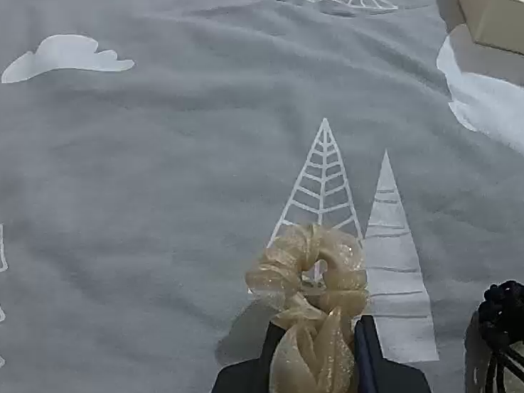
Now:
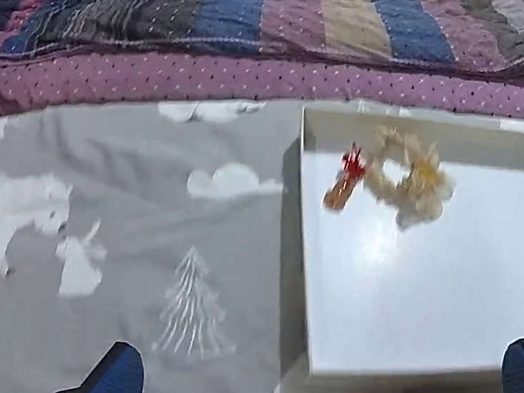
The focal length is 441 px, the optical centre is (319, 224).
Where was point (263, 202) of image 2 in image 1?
out of view
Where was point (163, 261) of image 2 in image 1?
out of view
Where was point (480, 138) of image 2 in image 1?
out of view
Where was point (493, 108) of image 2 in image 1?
out of view
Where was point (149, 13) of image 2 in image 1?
out of view
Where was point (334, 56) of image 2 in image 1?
out of view
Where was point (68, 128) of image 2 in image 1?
out of view
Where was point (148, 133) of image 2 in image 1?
out of view
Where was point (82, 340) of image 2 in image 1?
out of view
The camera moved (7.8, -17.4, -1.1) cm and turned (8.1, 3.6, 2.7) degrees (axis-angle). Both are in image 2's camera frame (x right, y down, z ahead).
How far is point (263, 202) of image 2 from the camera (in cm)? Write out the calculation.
Same point in image 1: out of view, so can't triangulate
Depth ≈ 34.2 cm
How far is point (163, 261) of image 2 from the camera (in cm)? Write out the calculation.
Same point in image 1: out of view, so can't triangulate
Depth ≈ 29.6 cm
